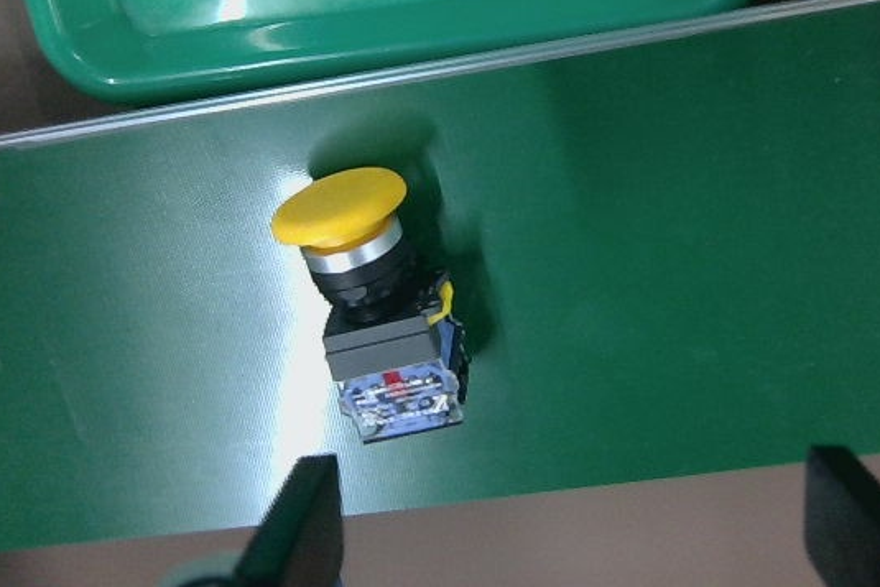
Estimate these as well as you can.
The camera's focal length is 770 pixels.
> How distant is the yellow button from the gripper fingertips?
8.9 cm
